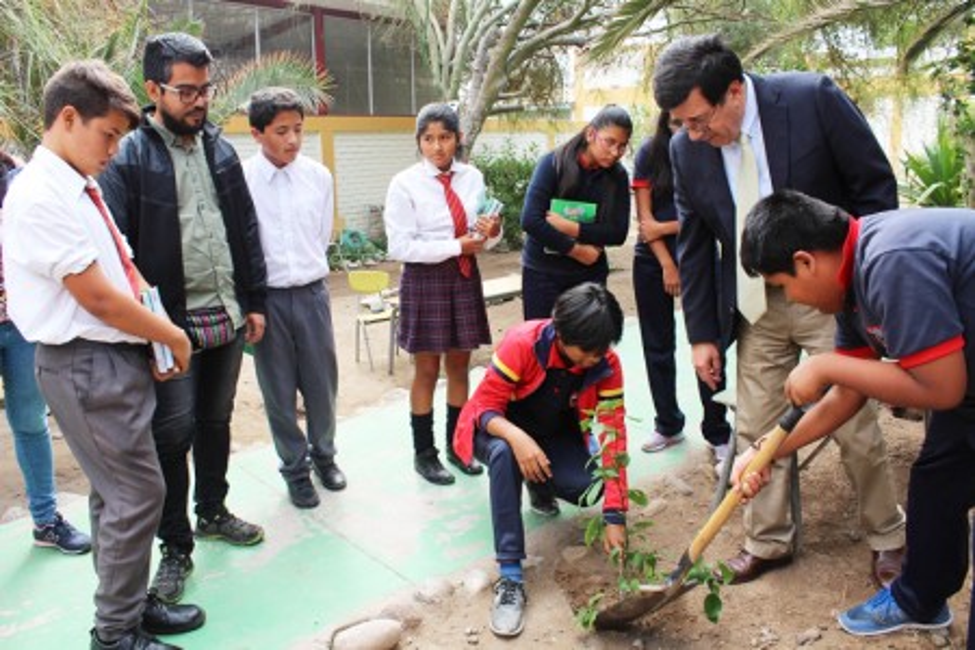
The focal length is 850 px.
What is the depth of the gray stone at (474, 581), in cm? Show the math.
Edge pixels: (461, 582), (490, 582)
Real span ~ 10.1 cm
Span in the image = 490 - 461 = 29 px
Distance = focal length * real span / span in the image = 850 * 10.1 / 29 = 296.0 cm
